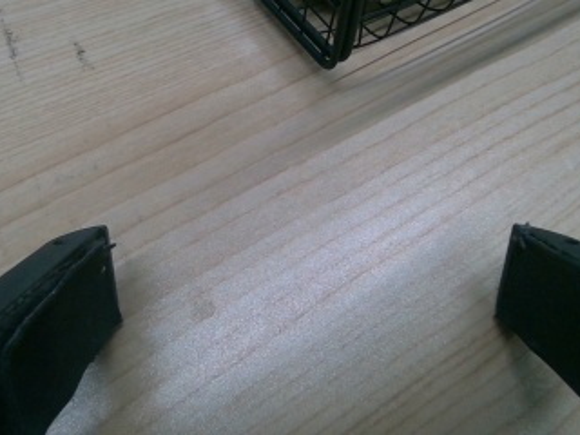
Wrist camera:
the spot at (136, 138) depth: 117 mm
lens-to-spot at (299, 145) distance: 119 mm
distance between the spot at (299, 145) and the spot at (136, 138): 50 mm
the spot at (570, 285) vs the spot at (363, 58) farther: The spot at (363, 58)
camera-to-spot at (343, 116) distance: 125 mm
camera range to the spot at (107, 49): 133 mm
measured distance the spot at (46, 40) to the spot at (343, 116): 109 mm
